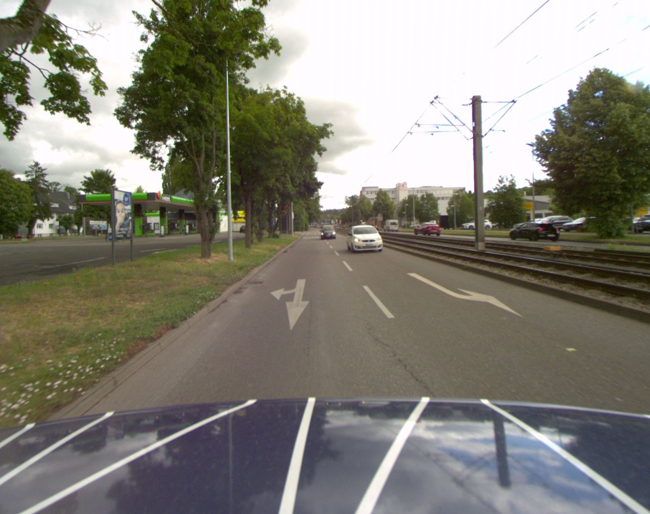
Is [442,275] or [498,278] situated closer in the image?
[498,278]

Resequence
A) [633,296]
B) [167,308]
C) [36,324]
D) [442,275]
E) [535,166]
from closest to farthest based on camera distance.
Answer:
[36,324]
[167,308]
[633,296]
[442,275]
[535,166]

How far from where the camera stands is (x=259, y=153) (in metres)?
17.2

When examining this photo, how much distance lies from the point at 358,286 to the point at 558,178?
23.1m

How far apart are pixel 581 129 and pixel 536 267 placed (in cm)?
1738

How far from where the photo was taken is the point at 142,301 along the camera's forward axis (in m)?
6.71

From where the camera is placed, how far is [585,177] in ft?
74.4

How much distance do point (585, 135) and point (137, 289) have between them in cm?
2699

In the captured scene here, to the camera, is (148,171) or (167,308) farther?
(148,171)

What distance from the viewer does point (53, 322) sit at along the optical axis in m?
5.13

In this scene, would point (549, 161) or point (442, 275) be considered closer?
point (442, 275)

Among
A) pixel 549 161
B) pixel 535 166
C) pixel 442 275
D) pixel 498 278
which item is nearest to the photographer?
pixel 498 278

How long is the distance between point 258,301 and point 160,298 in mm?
2109

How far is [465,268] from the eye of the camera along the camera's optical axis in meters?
11.2

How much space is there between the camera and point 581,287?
7.18m

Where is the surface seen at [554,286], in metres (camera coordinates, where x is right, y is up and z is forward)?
(5.13, -0.64, 7.89)

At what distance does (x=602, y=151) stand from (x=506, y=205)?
79.1ft

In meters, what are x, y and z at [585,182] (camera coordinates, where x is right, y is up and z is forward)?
(17.58, 5.07, 23.30)

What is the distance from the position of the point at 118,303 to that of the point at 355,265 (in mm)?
9532

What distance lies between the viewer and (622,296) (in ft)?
20.6

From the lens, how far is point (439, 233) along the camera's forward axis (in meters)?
37.4

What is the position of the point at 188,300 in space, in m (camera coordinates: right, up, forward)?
(-2.91, -0.91, 7.09)

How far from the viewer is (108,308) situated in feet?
19.6
